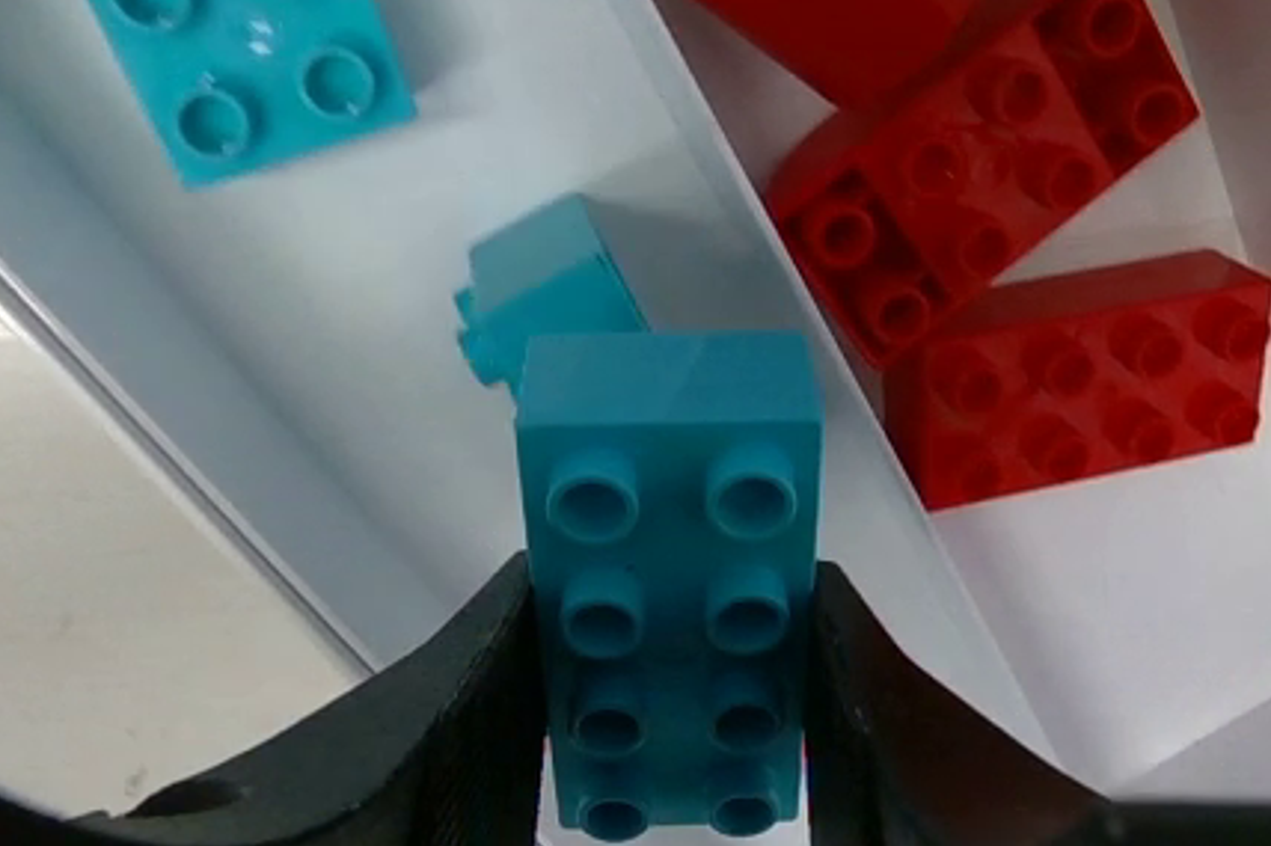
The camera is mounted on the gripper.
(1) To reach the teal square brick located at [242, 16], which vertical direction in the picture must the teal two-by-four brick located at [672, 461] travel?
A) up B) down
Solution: A) up
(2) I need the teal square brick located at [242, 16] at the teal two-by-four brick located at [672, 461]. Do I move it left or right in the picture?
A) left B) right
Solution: B) right
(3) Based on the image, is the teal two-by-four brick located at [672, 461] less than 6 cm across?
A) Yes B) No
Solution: A) Yes
